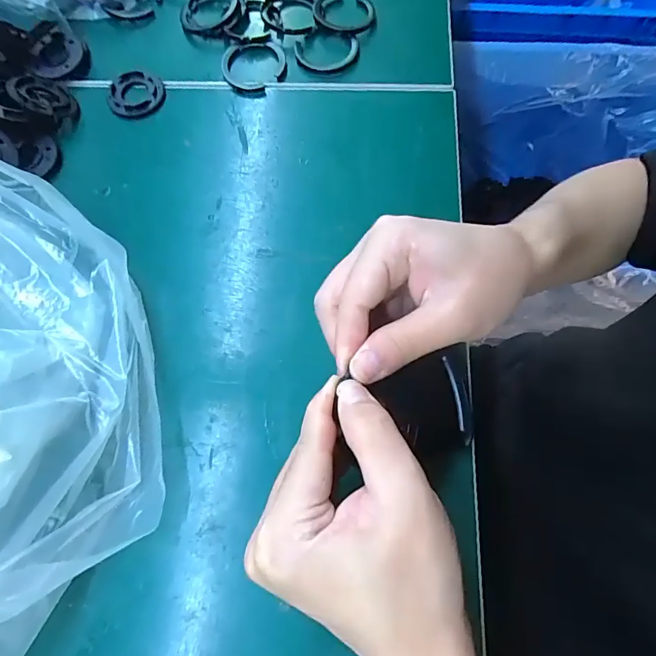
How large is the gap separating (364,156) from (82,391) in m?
0.243

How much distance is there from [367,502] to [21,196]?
0.267 metres

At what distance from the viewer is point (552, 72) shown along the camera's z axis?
0.724 metres

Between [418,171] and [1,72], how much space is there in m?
0.327

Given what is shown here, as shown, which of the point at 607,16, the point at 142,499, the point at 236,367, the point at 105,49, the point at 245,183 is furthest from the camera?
the point at 607,16

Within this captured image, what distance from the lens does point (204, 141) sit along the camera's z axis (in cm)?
32.3

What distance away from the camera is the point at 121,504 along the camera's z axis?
233 millimetres

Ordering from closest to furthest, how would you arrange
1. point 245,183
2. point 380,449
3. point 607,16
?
point 380,449 → point 245,183 → point 607,16

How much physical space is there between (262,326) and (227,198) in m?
0.101

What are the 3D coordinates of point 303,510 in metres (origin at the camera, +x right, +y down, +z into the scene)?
(-0.009, 0.069, 0.162)

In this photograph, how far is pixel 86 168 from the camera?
315mm

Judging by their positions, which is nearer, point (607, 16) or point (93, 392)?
point (93, 392)

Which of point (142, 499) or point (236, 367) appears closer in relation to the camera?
point (142, 499)

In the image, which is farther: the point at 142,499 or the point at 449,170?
the point at 449,170

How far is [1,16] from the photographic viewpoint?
0.338 meters

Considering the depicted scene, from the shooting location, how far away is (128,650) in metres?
0.224

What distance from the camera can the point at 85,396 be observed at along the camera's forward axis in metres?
0.230

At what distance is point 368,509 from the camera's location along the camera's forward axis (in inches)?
6.46

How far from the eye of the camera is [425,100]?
33.1 centimetres

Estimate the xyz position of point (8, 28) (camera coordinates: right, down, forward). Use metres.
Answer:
(-0.255, -0.239, 0.343)

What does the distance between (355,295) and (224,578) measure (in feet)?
0.555

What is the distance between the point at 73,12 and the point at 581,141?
2.605ft

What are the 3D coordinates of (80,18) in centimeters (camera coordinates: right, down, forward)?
(-20.2, -25.2, 35.1)
